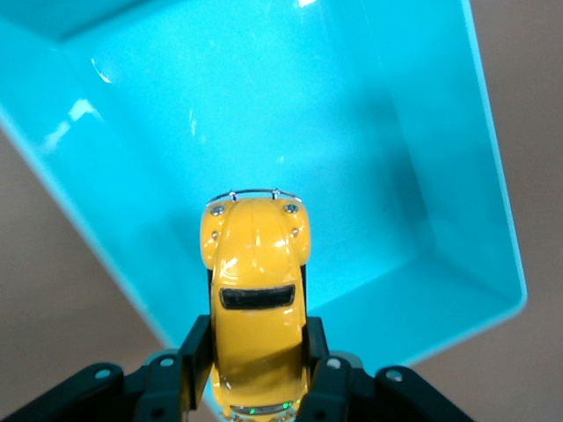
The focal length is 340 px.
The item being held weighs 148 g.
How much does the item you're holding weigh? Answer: 148 g.
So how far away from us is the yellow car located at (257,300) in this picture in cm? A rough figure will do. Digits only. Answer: 14
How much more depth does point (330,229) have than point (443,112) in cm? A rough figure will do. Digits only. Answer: 9
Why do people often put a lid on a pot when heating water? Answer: A lid keeps heat in, so the water boils sooner and uses less energy.
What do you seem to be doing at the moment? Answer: I seem to be holding a toy car over a blue container, either putting it in or taking it out.
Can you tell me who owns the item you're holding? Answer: No, I can't tell from the photo.
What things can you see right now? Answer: I can see a yellow toy car, a bright blue container, black gripper fingers and a brownish-grey surface.
